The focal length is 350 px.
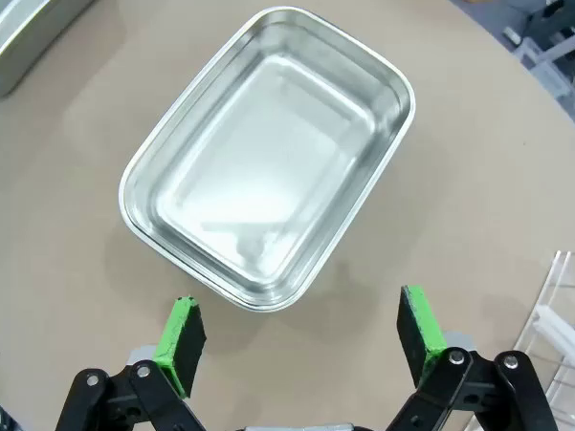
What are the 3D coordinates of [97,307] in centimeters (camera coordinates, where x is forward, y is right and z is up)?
(22.9, -14.3, -6.8)

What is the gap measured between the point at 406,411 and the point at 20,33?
32.9 centimetres

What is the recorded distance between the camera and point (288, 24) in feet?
0.754

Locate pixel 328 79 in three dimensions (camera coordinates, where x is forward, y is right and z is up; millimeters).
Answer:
(267, 33, 110)

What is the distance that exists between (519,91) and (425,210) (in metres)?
0.187

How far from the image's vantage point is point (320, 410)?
242 mm

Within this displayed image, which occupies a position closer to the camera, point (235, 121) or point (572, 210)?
point (235, 121)

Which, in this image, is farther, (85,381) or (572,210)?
(572,210)

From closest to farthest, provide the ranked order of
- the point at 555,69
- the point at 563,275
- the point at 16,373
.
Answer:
the point at 16,373
the point at 563,275
the point at 555,69

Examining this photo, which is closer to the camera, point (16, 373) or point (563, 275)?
point (16, 373)

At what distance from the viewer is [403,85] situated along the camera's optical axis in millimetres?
217

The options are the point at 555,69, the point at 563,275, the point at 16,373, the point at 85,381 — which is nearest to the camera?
the point at 85,381

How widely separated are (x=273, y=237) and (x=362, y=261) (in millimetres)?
69

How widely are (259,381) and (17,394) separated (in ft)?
0.729

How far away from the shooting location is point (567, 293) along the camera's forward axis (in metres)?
0.283

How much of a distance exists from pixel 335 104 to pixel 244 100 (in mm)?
71

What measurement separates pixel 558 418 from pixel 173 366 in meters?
0.442

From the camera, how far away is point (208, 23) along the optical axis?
259mm

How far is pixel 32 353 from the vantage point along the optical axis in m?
0.216

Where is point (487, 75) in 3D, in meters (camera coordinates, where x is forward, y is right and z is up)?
(0.290, 0.200, 0.141)

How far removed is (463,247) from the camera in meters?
0.269

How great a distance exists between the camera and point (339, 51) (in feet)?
0.758

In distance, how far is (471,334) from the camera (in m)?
0.264
